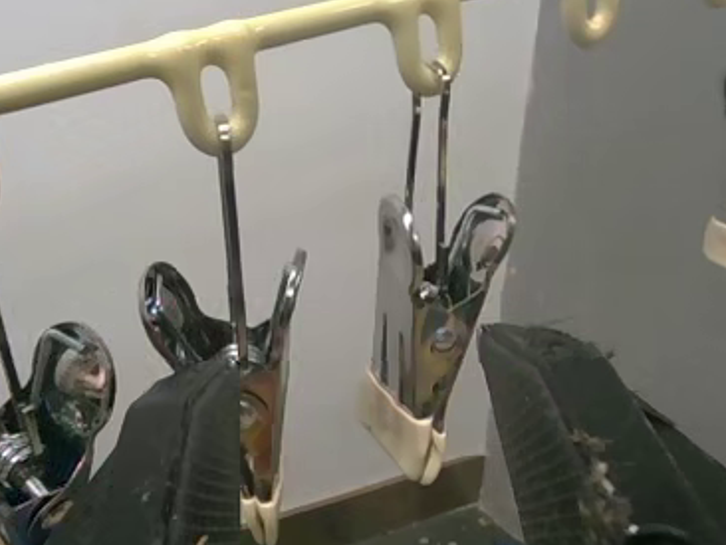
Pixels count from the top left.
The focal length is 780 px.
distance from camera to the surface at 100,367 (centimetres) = 15.4
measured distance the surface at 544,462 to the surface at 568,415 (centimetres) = 0.7
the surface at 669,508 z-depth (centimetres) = 6.7
